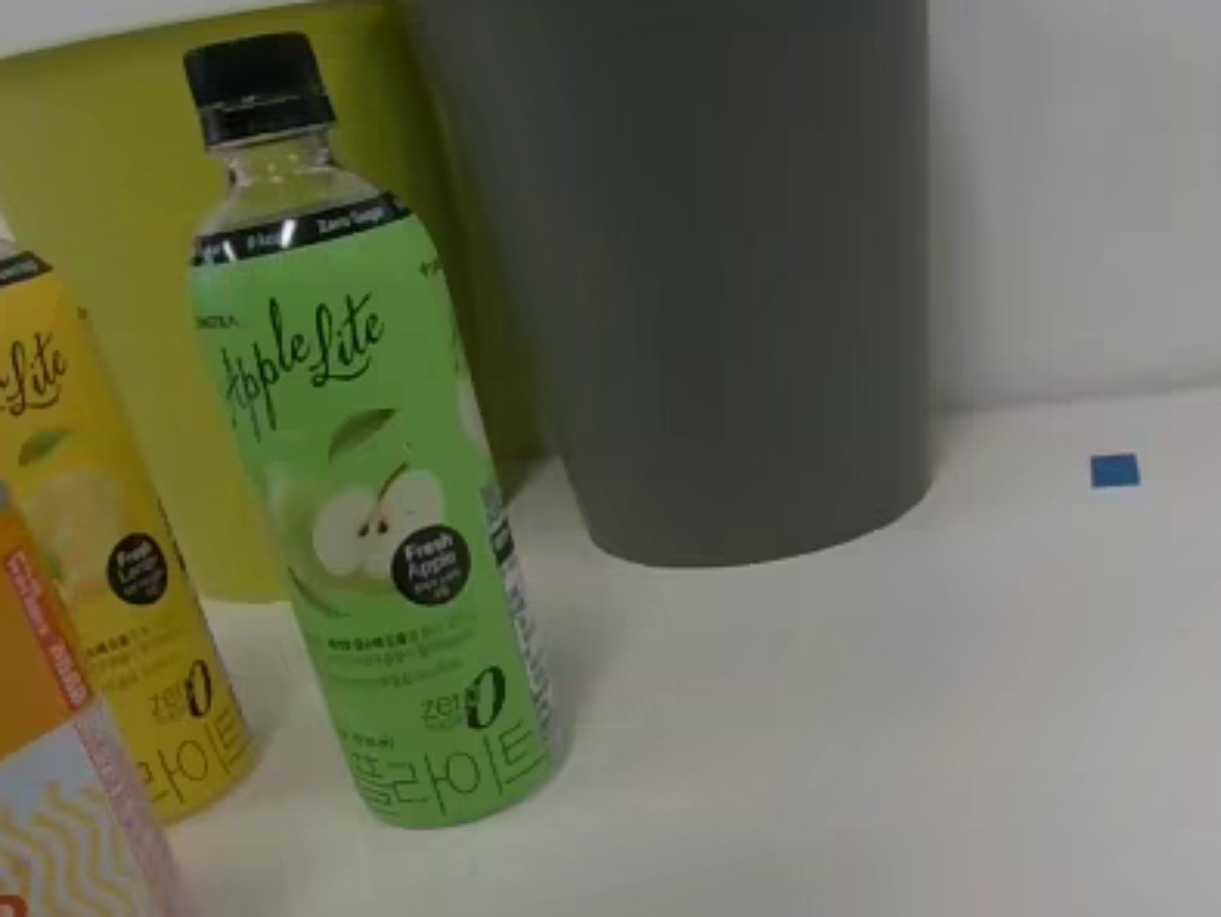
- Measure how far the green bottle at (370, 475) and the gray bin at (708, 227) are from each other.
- Around 17.7 centimetres
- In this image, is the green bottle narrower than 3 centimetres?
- No
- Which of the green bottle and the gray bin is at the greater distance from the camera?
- The gray bin
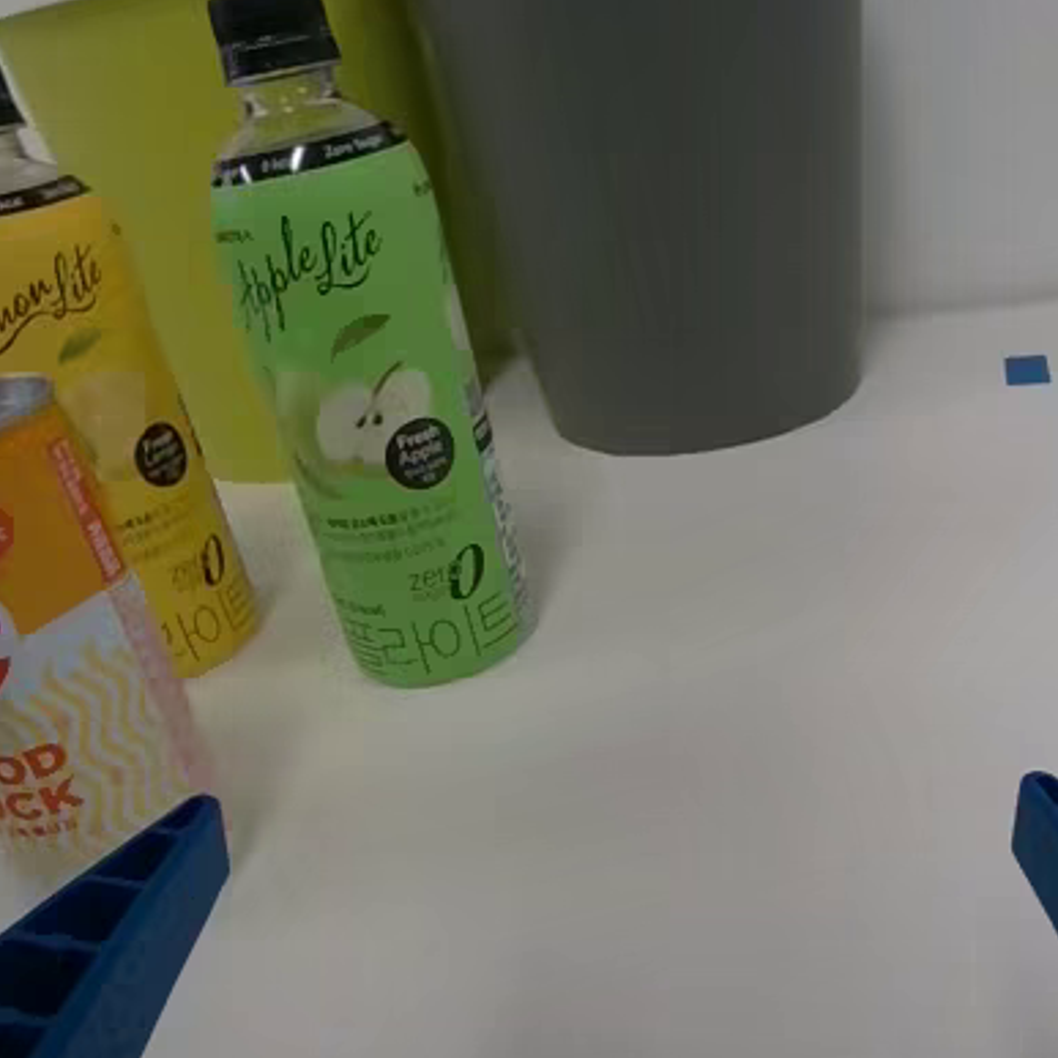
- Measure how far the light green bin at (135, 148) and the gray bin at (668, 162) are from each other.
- Around 23.2 centimetres
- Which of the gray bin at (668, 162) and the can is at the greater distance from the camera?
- The gray bin
